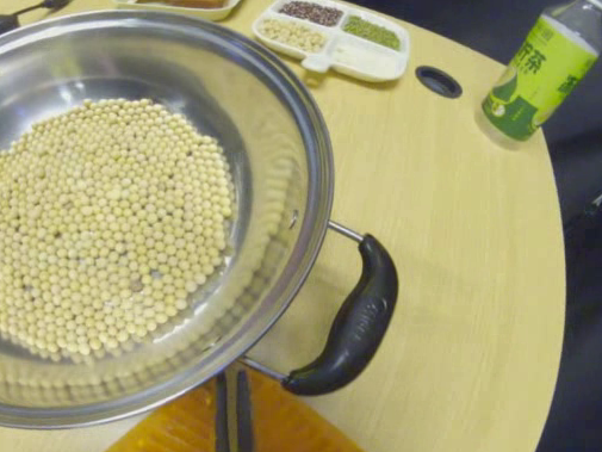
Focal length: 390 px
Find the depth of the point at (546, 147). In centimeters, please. 36.4 cm
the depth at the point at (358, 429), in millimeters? 182 mm
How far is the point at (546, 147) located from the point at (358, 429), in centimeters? 38.1 cm
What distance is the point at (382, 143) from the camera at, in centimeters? 29.9 cm
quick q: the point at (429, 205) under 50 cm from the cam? Yes
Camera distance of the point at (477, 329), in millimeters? 229 mm
